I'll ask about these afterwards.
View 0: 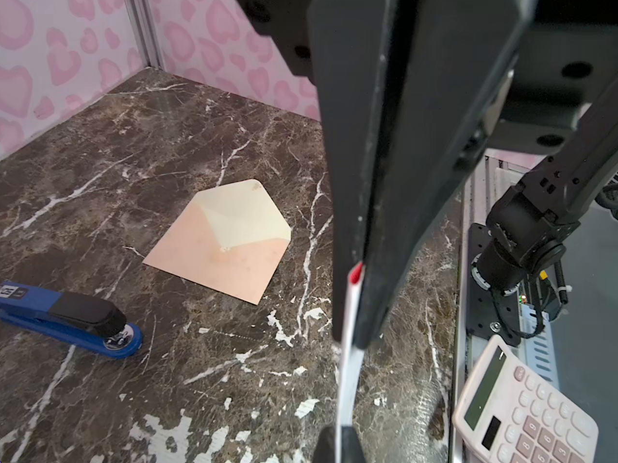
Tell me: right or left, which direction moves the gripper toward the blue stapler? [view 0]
Left.

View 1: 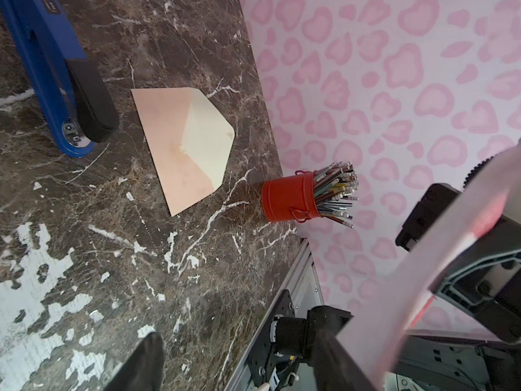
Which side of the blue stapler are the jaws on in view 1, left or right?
Right.

